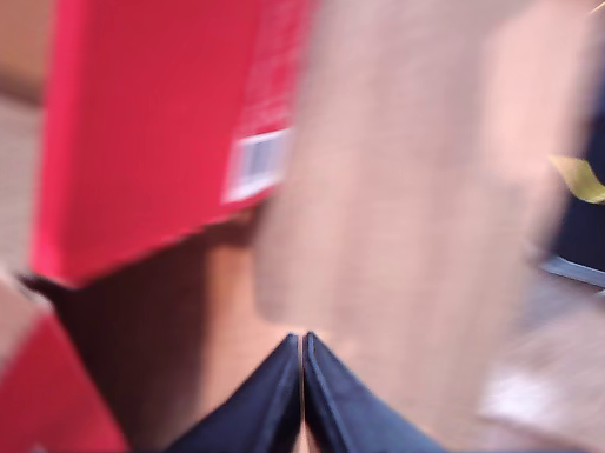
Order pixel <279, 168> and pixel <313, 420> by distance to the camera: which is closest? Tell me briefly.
Pixel <313, 420>, by the look of it.
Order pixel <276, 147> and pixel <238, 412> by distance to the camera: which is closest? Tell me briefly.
Pixel <238, 412>, by the look of it.
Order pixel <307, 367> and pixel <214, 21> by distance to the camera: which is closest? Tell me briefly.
Pixel <307, 367>, by the look of it.
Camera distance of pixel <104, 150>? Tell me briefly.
The depth is 0.124 m.
